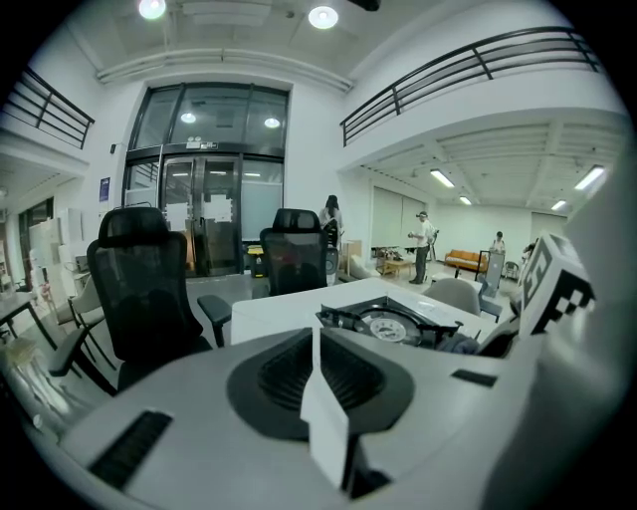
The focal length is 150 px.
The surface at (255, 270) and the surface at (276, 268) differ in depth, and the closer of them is the surface at (276, 268).
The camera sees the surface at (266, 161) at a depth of nine feet.
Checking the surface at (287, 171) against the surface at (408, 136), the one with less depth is the surface at (408, 136).
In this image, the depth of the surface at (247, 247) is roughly ten feet.
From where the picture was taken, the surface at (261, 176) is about nine feet away.
